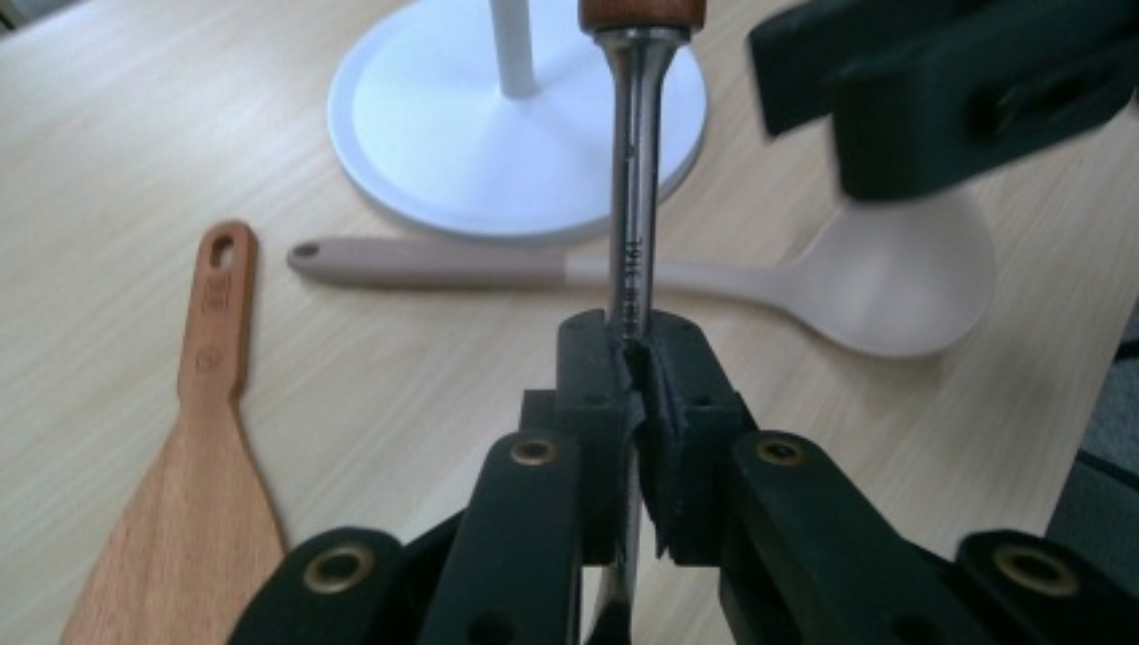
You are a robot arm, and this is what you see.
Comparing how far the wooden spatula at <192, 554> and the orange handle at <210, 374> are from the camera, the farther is the orange handle.
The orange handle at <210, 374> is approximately 2.8 centimetres in width.
